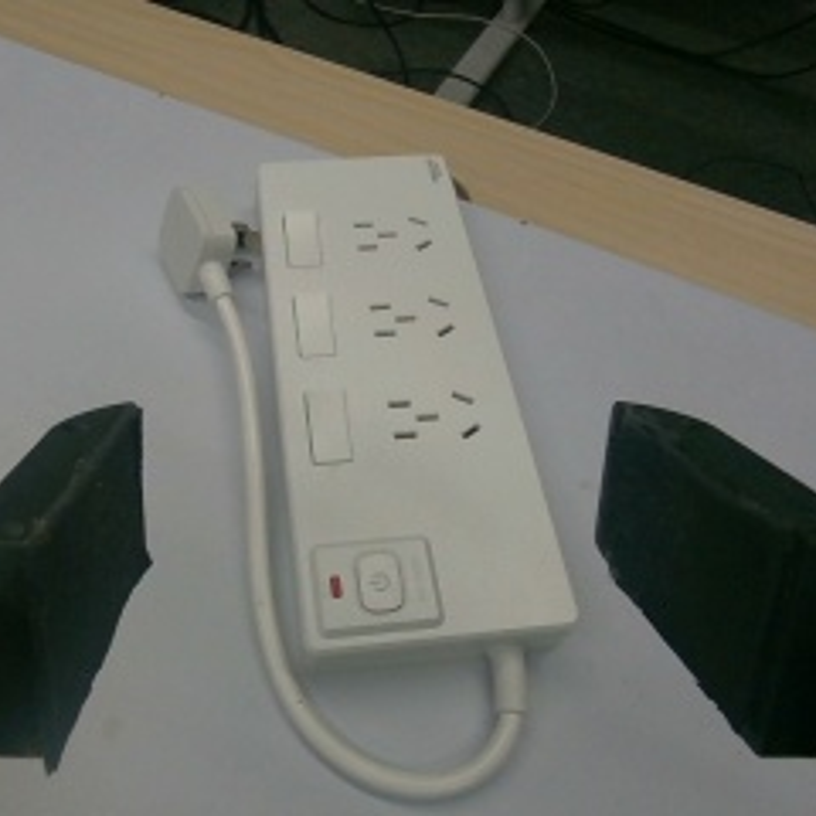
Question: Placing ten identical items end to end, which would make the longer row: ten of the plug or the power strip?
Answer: the power strip

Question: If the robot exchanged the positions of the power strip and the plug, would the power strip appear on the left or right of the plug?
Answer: left

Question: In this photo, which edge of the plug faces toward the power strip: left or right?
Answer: right

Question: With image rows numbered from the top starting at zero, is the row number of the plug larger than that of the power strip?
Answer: no

